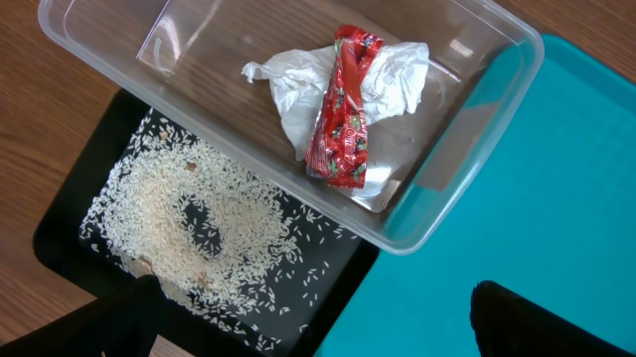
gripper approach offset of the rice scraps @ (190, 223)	197 millimeters
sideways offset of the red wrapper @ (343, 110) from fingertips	right by 19 millimeters
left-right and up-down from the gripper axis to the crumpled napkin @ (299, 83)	left by 16 millimeters, then up by 26 millimeters
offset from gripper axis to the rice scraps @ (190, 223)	left by 128 millimeters, then down by 108 millimeters
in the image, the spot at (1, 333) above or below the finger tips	below
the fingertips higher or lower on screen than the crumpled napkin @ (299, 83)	lower
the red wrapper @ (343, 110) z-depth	258 millimeters
